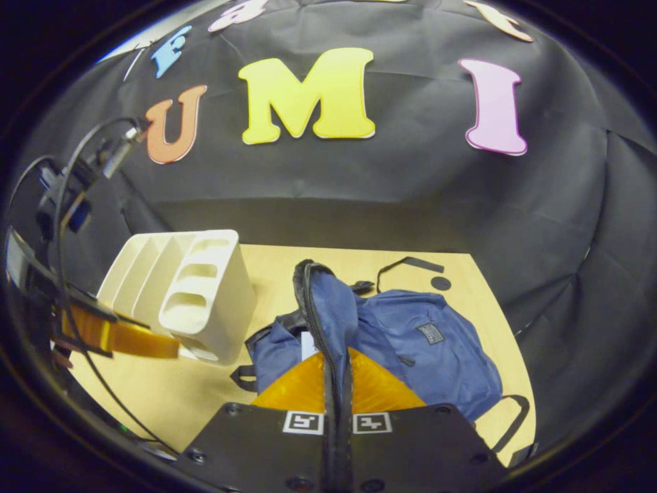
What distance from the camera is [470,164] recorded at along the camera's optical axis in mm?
463

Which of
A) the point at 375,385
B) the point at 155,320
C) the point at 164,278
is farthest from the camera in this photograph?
the point at 164,278

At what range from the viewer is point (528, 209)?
0.47m

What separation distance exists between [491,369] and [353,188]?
55.1 cm

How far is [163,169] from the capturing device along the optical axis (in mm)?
656

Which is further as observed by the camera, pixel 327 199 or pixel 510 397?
pixel 327 199

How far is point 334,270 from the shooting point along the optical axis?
63.9cm

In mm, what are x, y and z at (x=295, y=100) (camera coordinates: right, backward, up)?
(-86, -492, 429)

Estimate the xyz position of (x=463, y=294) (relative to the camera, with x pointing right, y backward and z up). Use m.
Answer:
(0.338, -0.508, -0.128)

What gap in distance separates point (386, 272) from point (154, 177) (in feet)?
3.00

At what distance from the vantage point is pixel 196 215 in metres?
0.74

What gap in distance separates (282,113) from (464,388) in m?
0.77

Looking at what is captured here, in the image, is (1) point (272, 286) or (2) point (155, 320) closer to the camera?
(2) point (155, 320)

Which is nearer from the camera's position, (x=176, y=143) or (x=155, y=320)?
(x=155, y=320)

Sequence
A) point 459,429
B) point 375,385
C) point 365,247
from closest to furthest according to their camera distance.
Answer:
point 459,429 → point 375,385 → point 365,247

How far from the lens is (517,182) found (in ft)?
1.45

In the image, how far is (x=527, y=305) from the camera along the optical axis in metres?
0.60

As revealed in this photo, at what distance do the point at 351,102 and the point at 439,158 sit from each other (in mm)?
258

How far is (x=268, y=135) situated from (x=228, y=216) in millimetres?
325

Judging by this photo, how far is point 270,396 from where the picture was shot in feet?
0.27

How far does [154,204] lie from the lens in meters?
0.74

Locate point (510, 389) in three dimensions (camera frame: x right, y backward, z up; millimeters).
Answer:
(338, -250, -286)

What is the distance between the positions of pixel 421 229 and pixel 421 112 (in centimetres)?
36.0
